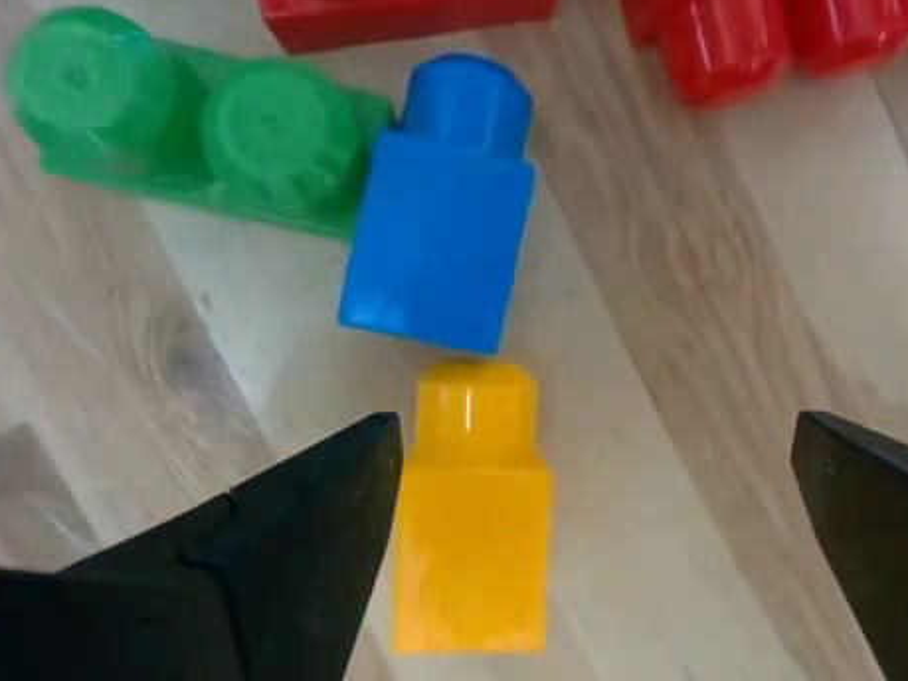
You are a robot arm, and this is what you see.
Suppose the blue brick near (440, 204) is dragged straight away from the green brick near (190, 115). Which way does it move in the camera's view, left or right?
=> Right.
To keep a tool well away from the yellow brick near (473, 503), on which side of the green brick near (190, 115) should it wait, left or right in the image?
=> Left.
